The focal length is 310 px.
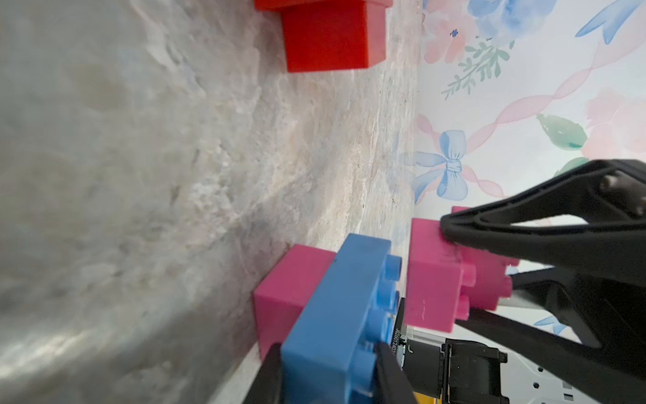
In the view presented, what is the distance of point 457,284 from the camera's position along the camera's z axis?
0.11m

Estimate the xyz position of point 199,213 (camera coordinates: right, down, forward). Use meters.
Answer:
(-0.031, 0.003, 0.077)

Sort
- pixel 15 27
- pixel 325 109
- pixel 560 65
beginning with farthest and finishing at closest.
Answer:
pixel 560 65
pixel 325 109
pixel 15 27

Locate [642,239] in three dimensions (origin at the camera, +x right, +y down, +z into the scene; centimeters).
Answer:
(9.4, 1.0, 8.9)

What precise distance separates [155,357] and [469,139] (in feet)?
2.03

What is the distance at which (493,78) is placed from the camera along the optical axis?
1.744 feet

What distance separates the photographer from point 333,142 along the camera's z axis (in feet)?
0.52

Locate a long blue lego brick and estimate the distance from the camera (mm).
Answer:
(338, 320), 90 mm

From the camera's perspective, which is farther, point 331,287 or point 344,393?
point 331,287

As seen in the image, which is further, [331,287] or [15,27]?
[331,287]

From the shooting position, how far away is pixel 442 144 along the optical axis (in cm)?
59.7

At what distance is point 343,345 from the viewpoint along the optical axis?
82mm

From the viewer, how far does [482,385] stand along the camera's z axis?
0.39 m

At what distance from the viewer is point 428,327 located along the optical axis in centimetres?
12.4

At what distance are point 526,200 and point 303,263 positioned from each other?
0.314ft

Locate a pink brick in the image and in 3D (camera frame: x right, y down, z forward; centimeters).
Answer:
(288, 291), at (-1.1, 2.8, 10.3)

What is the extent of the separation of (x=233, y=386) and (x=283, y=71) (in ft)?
0.32

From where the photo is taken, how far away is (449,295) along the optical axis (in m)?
0.12

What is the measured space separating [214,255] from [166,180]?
26 mm
